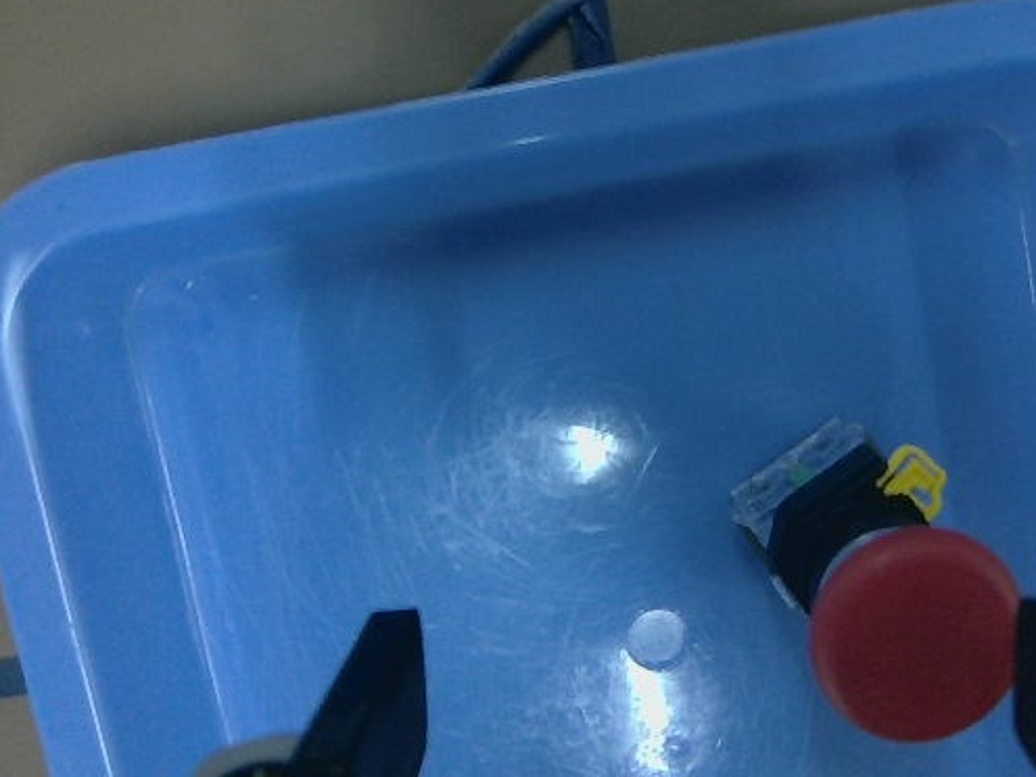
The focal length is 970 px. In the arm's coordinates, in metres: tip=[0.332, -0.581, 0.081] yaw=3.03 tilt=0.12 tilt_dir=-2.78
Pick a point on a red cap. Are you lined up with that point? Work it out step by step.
Red cap: at (915, 610)
Going straight down, the gripper lands at: (658, 496)
Error right in the image ≈ 0.029 m
Error up in the image ≈ 0.006 m, after correcting for the viewing angle (in raw pixels, the point is below the landing spot)
Image right, in the arm's axes = (cos(yaw), sin(yaw)) = (cos(3.03), sin(3.03)) = (-0.994, 0.111)
Image up, in the arm's axes = (-sin(yaw), cos(yaw)) = (-0.111, -0.994)
Move = error right * image right + error up * image up = 0.029 * (-0.994, 0.111) + 0.006 * (-0.111, -0.994) = (-0.029, -0.003) m
Target = tip + move = (0.332, -0.581) + (-0.029, -0.003) = (0.303, -0.584) m
Distance to move = sqrt((-0.029)^2 + (-0.003)^2) = 0.029 m
Lined up (within 0.02 m)? 0.029 >= 0.02, so no
